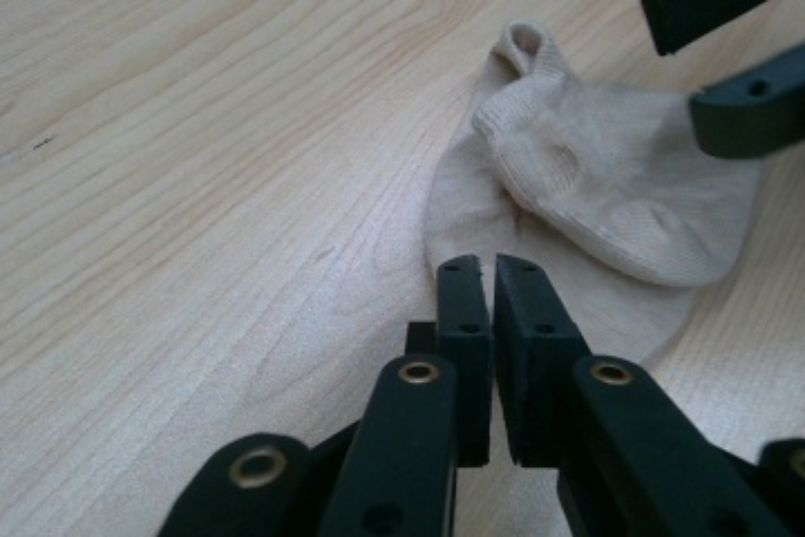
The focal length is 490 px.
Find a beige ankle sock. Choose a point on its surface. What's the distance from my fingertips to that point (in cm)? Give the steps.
Where the fingertips would meet: pixel (479, 301), depth: about 11.4 cm
Beige ankle sock: pixel (578, 186), depth: about 12.7 cm
Ahead = object depth - fingertip depth = 12.7 - 11.4 = 1.3 cm
Right of the fingertips: about 2.7 cm
Down from the fingertips: about -2.9 cm
Straight-line distance = sqrt(ahead^2 + right^2 + down^2) = sqrt(1.3^2 + 2.7^2 + (-2.9)^2) = 4.2 cm
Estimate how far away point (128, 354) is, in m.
0.121
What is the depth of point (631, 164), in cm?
14.5
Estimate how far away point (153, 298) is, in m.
0.128
